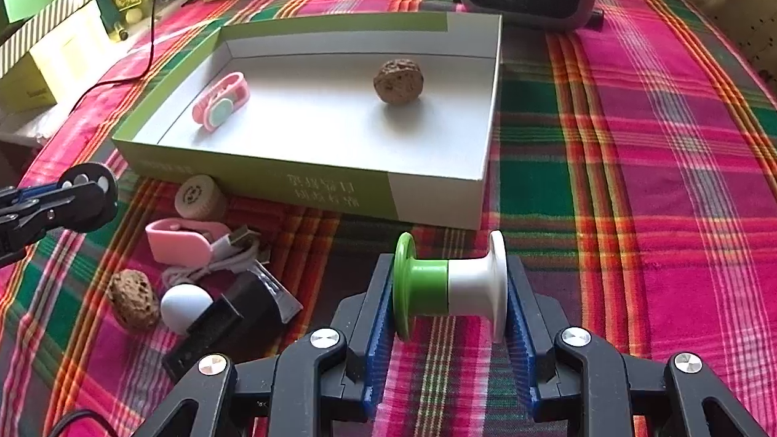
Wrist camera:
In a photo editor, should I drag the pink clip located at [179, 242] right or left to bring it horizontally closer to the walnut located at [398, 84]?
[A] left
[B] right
B
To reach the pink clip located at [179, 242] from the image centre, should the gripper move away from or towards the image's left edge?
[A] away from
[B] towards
B
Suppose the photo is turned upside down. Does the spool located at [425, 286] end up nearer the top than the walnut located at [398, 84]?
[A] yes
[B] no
A
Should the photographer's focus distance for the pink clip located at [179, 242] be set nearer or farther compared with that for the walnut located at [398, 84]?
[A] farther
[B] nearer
B
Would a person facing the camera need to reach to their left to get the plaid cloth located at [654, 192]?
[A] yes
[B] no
A
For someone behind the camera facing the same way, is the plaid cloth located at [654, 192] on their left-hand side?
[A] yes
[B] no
B
